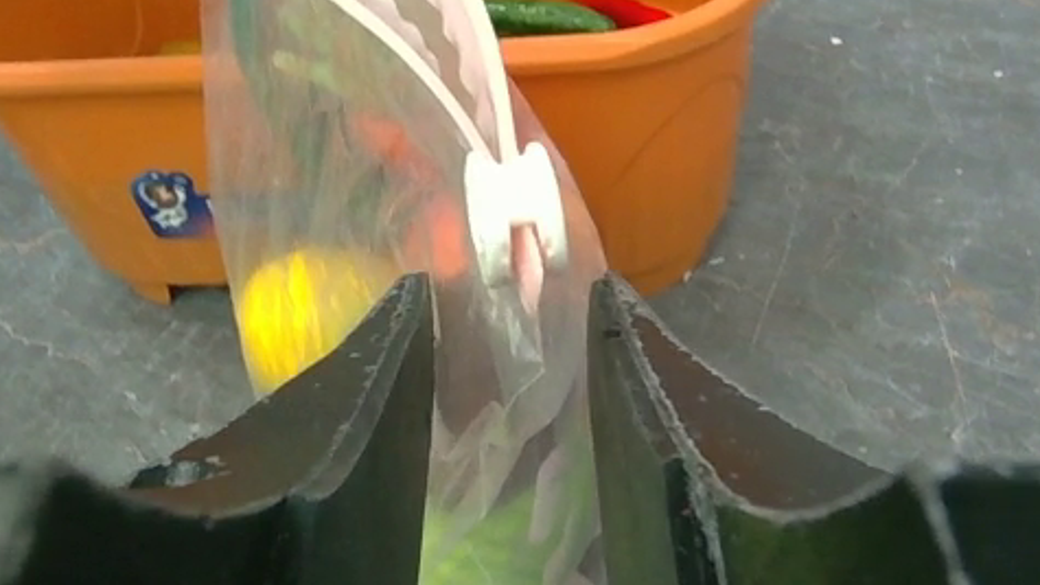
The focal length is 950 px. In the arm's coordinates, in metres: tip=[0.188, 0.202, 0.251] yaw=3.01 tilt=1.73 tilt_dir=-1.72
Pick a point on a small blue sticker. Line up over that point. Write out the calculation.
Small blue sticker: pixel (167, 198)
Spot straight below the gripper: (510, 291)
Error right in the image ≈ -0.178 m
Error up in the image ≈ 0.214 m
Image right, in the arm's axes = (cos(yaw), sin(yaw)) = (cos(3.01), sin(3.01)) = (-0.991, 0.131)
Image up, in the arm's axes = (-sin(yaw), cos(yaw)) = (-0.131, -0.991)
Move = error right × image right + error up × image up = -0.178 × (-0.991, 0.131) + 0.214 × (-0.131, -0.991) = (0.148, -0.235) m
Target = tip + move = (0.188, 0.202) + (0.148, -0.235) = (0.336, -0.033) m
Length of the move = √(0.148² + (-0.235)²) = 0.278 m
Already lined up (within 0.02 m)? 0.278 ≥ 0.02, so no
